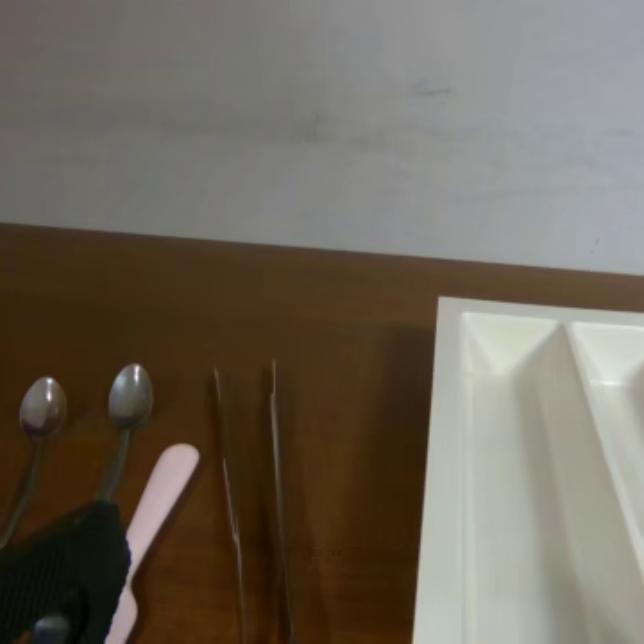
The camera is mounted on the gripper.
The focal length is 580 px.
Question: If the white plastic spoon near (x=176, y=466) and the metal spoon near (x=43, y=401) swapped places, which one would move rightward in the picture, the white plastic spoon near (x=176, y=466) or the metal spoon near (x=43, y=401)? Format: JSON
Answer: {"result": "the metal spoon"}

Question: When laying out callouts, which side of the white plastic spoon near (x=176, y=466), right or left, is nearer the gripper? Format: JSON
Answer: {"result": "right"}

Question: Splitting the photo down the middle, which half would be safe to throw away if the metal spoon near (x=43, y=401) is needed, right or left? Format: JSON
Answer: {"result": "right"}

